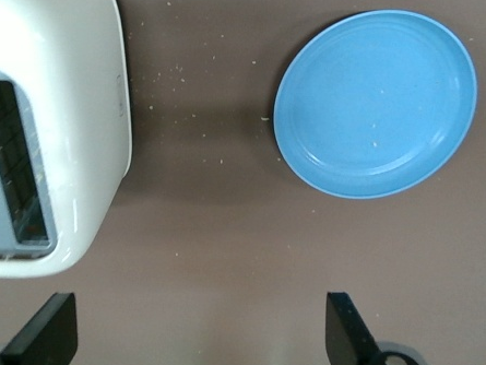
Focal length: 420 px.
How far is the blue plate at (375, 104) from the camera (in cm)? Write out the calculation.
Physical size ≈ 19.7 cm
Edges: (301, 178), (448, 31)
Size in pixels = √((448 - 301)² + (178 - 31)²) = 208 px
Depth = focal length · physical size / size in pixels = 420 · 19.7 / 208 = 39.8 cm
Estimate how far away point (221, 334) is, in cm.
58.5
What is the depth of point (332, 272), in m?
0.537
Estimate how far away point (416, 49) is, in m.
0.405
